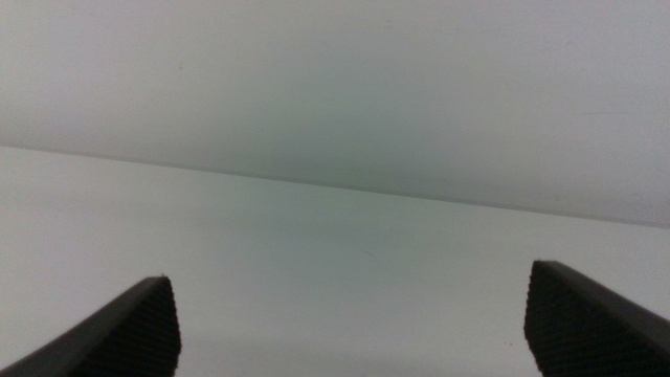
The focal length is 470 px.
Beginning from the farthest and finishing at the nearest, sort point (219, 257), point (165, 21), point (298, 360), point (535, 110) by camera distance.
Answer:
point (535, 110), point (165, 21), point (219, 257), point (298, 360)

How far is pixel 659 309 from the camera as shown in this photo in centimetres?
46.7

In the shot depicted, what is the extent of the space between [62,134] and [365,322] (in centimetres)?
51.3

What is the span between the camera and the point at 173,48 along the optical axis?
1.985ft

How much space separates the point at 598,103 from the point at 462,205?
223mm

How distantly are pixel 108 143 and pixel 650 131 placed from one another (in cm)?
74.1

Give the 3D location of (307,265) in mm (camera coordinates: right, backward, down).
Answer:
(-20, -457, 72)

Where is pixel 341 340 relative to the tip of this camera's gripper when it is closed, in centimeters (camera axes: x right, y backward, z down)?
(0.4, -25.6, 8.6)

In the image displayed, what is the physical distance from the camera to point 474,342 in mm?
391

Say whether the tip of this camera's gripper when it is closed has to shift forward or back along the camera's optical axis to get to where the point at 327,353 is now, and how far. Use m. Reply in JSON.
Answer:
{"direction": "forward", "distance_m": 0.242}

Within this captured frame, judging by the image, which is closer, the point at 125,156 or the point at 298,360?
the point at 298,360

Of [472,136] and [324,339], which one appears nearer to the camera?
[324,339]

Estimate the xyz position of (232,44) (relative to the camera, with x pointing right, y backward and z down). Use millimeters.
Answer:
(-120, -600, -186)

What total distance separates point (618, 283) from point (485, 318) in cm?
18.5

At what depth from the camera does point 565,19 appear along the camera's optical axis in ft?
1.889

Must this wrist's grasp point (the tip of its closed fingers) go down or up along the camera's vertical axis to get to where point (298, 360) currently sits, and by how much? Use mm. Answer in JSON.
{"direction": "down", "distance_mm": 94}

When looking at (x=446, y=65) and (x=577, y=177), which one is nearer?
(x=446, y=65)

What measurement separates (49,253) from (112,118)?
271 millimetres

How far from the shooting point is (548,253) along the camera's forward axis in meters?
0.536

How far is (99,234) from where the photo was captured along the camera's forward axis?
0.465 m

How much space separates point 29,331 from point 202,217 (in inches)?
7.97

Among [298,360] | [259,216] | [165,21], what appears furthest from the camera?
[165,21]

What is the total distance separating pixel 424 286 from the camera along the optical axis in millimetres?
451

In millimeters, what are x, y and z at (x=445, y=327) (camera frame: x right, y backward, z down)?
(101, -404, 116)

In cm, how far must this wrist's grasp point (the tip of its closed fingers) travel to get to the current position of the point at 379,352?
26.8

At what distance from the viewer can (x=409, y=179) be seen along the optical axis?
2.221 feet

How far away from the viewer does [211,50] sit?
0.605m
